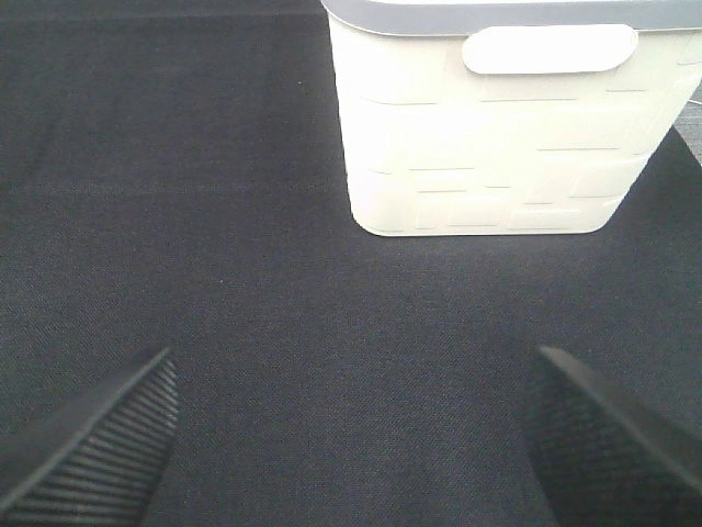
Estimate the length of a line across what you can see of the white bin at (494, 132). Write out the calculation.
True size ≈ 21.2 cm
Opposite edges: (340, 118), (676, 118)
Size in pixels = 676 - 340 = 336 px
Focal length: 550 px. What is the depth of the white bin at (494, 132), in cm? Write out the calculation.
Distance from the camera = focal length * true size / size in pixels = 550 * 21.2 / 336 = 34.7 cm
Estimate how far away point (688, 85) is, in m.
0.324
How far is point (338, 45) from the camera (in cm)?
32.5
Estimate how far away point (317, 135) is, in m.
0.540
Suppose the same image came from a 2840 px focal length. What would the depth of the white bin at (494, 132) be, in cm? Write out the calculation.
Distance from the camera = focal length * true size / size in pixels = 2840 * 21.2 / 336 = 179.2 cm
